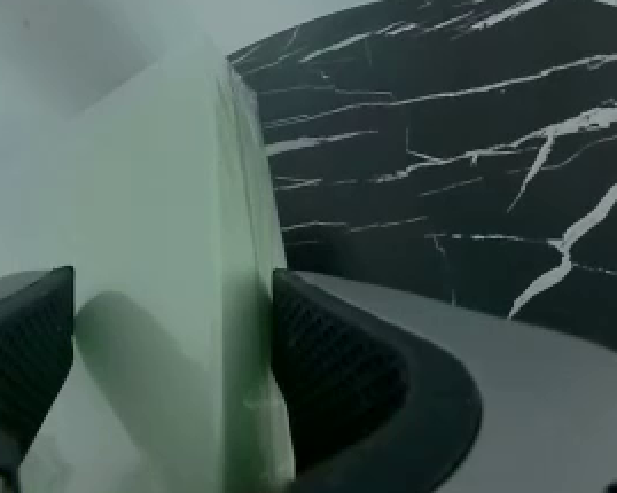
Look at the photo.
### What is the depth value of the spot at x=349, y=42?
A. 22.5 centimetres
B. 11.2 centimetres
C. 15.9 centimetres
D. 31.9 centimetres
D.

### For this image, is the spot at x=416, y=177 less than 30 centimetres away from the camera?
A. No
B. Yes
B.

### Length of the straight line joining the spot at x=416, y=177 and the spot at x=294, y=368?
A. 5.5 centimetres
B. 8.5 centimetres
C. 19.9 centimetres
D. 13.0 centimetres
D.

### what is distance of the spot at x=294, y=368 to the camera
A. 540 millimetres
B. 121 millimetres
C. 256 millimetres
B.

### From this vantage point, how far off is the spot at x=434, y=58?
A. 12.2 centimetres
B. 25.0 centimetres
B.

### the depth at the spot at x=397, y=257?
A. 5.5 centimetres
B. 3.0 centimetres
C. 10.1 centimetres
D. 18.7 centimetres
D.

